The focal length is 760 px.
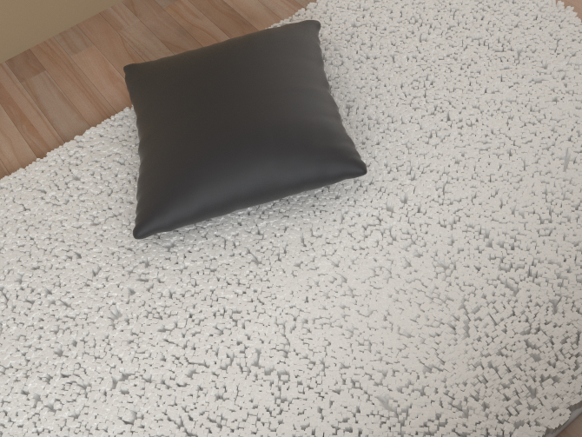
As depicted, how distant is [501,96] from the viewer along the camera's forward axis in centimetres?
203

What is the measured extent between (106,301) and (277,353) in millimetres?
437

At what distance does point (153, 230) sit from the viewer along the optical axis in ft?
6.04

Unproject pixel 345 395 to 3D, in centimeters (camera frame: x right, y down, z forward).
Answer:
(11, 36, 161)

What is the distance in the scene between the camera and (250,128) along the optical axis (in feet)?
6.04

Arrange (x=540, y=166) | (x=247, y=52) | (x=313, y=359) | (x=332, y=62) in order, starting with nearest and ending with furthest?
(x=313, y=359) → (x=540, y=166) → (x=247, y=52) → (x=332, y=62)

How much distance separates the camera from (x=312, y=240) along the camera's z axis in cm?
185

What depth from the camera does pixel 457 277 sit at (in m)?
1.74

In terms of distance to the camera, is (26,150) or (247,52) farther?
(26,150)

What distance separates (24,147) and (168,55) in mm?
512

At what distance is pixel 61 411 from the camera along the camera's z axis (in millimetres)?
1683

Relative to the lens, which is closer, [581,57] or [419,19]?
[581,57]

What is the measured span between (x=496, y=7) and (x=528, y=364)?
115cm

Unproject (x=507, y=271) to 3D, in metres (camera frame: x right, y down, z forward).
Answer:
(0.49, 0.12, 1.74)

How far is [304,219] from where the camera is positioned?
1.88 metres

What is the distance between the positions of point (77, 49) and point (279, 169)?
1011 mm

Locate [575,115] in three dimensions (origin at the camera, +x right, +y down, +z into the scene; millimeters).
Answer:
(745, -268, 1961)

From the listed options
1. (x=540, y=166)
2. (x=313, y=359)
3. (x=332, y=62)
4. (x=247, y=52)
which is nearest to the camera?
(x=313, y=359)

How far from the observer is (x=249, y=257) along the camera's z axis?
6.05ft

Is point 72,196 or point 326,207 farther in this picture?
point 72,196

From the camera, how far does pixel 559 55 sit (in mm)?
2084

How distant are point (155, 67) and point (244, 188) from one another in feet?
1.69

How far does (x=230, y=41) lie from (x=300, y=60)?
216 millimetres
